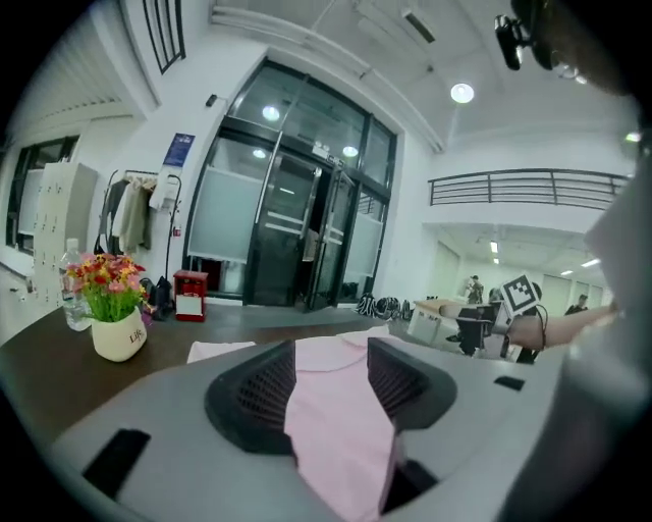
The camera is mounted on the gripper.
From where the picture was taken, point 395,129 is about 118.0in away.
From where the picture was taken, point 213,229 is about 72.1in away.
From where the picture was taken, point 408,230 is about 130.8in away.
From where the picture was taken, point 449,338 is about 80.1in away.
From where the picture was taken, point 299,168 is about 87.9in away.
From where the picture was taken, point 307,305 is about 102.0in away.
